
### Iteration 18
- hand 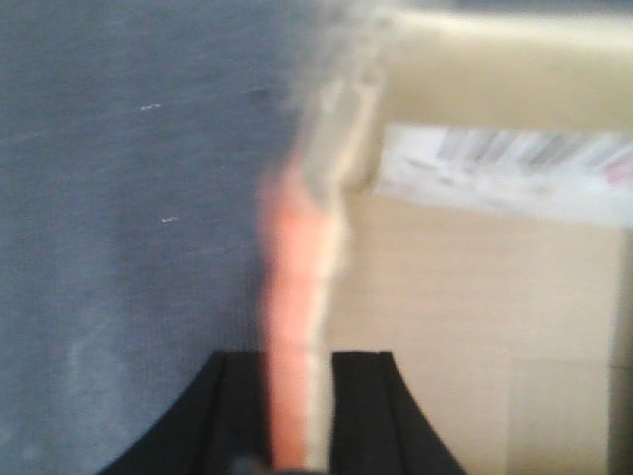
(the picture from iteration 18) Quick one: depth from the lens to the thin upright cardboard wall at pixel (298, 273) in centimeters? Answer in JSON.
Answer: {"value_cm": 22.7}

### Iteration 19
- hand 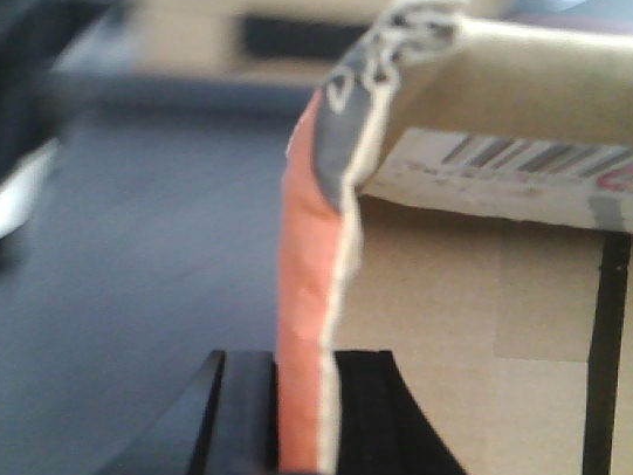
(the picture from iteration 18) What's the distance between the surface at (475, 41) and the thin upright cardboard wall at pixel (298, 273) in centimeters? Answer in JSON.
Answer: {"value_cm": 13.5}

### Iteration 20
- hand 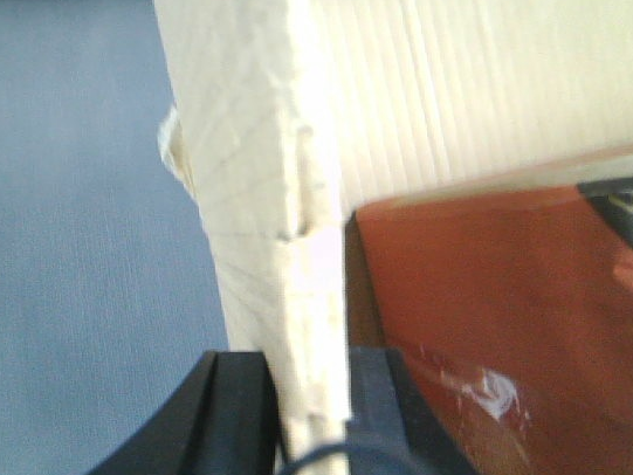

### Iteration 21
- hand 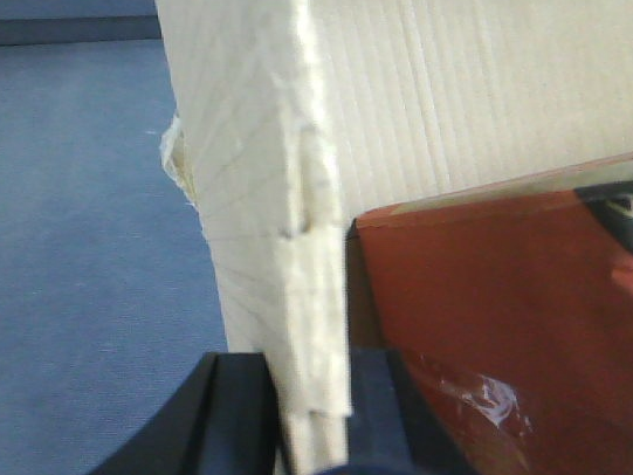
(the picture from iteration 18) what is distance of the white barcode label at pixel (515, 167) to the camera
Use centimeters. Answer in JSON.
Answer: {"value_cm": 13.8}

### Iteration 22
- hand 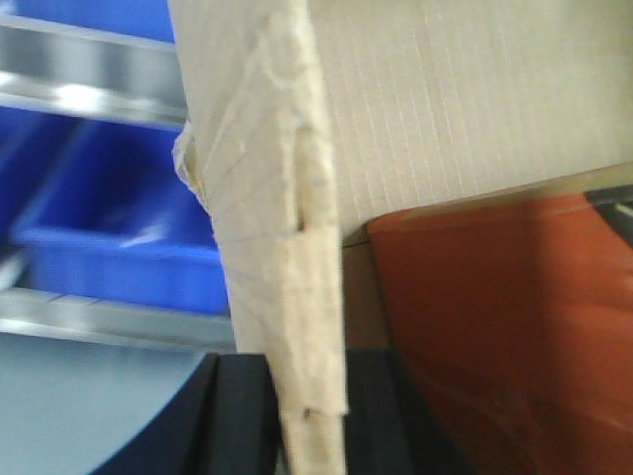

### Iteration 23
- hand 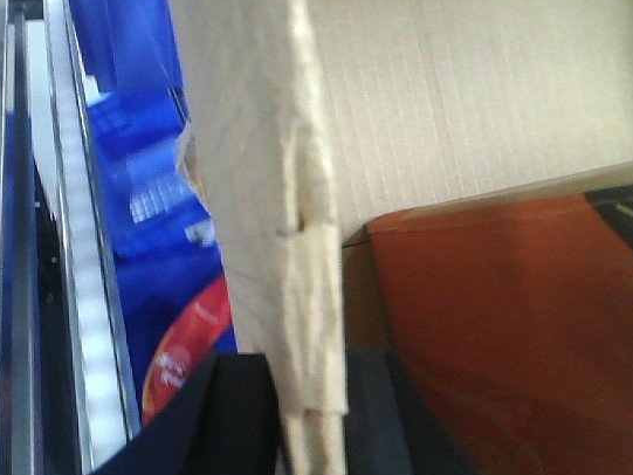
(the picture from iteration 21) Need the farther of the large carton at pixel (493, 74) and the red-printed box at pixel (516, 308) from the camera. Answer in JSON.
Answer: {"value": "large carton"}
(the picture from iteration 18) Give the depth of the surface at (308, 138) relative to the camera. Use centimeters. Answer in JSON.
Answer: {"value_cm": 22.7}
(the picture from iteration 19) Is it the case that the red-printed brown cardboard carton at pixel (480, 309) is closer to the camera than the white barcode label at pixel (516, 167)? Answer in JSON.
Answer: {"value": false}
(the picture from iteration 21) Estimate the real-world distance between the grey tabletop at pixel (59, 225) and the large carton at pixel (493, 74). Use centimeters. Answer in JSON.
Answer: {"value_cm": 45.0}
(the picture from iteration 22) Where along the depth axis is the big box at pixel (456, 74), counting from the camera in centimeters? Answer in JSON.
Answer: {"value_cm": 28.8}
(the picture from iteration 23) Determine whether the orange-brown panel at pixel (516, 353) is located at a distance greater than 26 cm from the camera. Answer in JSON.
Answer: {"value": false}
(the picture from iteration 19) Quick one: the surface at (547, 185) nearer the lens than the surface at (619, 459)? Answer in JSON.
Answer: {"value": true}
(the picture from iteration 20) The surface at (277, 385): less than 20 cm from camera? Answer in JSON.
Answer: {"value": true}
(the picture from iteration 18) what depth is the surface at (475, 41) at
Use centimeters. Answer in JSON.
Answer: {"value_cm": 10.6}
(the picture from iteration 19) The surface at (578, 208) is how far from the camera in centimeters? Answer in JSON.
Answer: {"value_cm": 17.1}
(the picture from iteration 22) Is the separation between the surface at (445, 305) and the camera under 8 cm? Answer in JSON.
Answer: {"value": false}
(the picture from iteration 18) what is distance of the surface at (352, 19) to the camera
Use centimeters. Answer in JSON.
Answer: {"value_cm": 22.6}
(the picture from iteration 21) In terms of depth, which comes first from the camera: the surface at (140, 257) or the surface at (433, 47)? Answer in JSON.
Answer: {"value": "surface at (433, 47)"}
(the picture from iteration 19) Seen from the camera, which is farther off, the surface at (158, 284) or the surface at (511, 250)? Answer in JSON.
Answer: {"value": "surface at (158, 284)"}
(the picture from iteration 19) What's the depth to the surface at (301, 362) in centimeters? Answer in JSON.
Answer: {"value_cm": 7.9}
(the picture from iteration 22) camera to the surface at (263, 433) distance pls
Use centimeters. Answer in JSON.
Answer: {"value_cm": 8.3}
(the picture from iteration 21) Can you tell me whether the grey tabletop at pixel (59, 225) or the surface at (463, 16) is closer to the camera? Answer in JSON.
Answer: {"value": "surface at (463, 16)"}
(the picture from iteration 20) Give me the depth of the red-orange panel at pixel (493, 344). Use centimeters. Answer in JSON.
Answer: {"value_cm": 17.4}
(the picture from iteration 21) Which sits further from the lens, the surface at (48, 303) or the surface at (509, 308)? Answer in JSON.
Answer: {"value": "surface at (48, 303)"}
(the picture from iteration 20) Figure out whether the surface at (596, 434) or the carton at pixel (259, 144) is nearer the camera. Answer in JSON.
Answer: {"value": "carton at pixel (259, 144)"}
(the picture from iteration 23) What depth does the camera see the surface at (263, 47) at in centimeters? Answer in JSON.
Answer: {"value_cm": 8.3}
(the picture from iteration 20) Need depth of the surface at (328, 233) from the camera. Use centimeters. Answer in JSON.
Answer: {"value_cm": 8.3}
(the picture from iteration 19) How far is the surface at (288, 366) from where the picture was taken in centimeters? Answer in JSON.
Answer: {"value_cm": 8.2}
